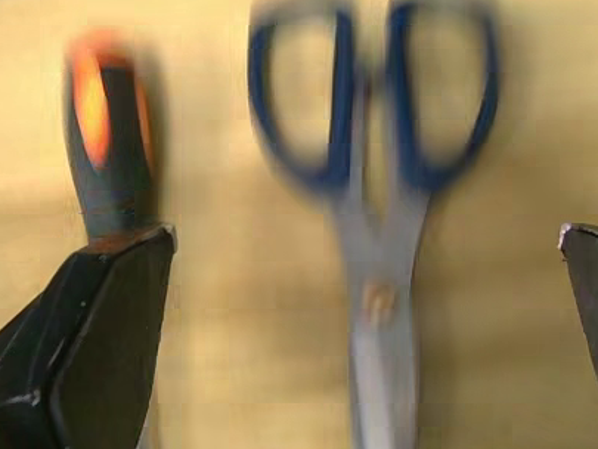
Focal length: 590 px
- Please report the distance between the lens and the scissors at 371,204. [m] Leave out the unit.
= 0.171
- Compute the depth difference, point 95,231 minus point 157,293. [m] Leave out the unit.
= 0.075
- how about the screwdriver at 111,148, is it farther than 0.078 metres from the camera
Yes or no?
= yes
- What's the depth to point 394,365? [m] Leave out the unit.
= 0.154
- Could you estimate how far point 485,344 is from the camera? [m] Leave out the unit.
= 0.152
- please estimate depth for point 276,245
[m] Leave out the unit.
= 0.176
- Measure how far the scissors at 371,204 and point 256,272 are from each other. [m] Leave out the unit.
= 0.039
